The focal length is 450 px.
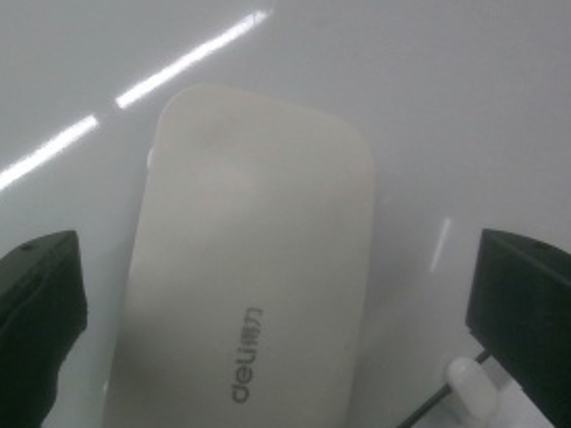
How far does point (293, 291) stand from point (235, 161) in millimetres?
37

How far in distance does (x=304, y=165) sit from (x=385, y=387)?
0.08 m

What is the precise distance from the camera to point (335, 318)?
0.12 m

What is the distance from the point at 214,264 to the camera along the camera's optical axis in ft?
0.36

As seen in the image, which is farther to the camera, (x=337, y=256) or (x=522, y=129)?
(x=522, y=129)

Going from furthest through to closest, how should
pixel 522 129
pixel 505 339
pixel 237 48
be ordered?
pixel 522 129
pixel 237 48
pixel 505 339

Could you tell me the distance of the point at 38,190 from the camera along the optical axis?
116 millimetres

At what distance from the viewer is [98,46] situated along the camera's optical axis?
0.12 m

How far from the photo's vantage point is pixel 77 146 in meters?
0.12

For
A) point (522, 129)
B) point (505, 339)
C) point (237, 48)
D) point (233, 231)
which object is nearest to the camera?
point (505, 339)

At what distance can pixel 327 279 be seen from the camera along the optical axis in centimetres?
12.1

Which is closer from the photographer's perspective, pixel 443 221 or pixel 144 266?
pixel 144 266

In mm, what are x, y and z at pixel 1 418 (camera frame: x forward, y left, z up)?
(58, 40, -29)

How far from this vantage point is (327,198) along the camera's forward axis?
0.410 feet

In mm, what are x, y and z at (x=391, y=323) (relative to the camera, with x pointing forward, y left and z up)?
(155, -35, -36)

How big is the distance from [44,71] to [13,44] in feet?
0.04

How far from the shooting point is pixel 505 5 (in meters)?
0.18

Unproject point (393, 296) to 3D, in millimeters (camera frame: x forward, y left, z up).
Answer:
(155, -35, -27)

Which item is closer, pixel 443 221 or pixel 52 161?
pixel 52 161

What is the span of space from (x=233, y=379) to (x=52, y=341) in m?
0.05

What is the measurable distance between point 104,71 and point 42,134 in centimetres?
2.5

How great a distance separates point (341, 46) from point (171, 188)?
78 mm

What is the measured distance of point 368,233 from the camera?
129 millimetres
